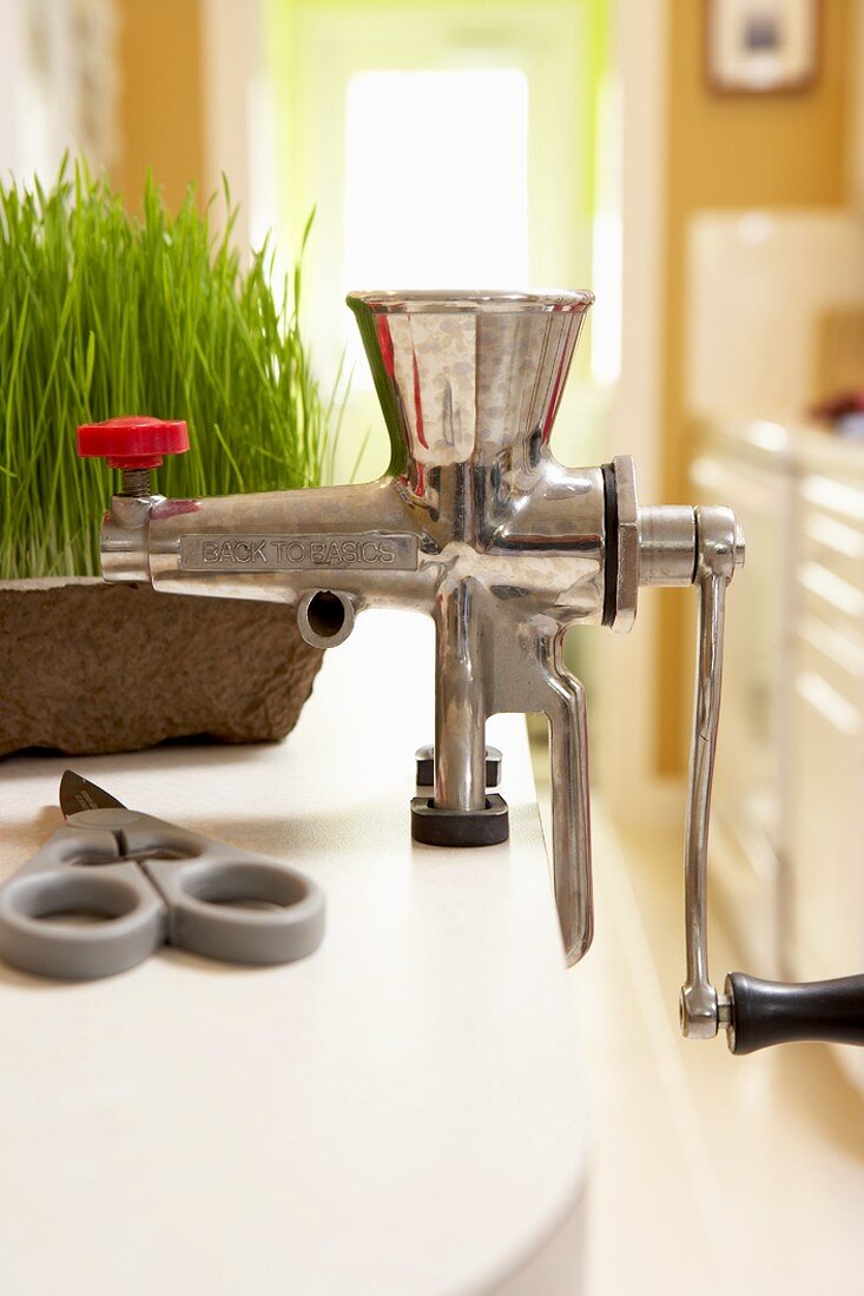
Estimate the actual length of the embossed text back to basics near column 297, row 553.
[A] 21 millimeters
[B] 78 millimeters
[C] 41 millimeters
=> B
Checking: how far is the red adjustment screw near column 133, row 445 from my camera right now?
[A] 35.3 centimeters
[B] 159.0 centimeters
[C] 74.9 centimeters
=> C
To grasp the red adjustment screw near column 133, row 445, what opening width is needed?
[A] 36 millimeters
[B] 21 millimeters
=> A
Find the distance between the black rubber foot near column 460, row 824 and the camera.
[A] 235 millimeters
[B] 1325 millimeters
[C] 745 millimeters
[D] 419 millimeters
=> C
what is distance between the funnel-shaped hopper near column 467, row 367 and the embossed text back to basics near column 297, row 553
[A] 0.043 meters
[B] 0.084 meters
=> B
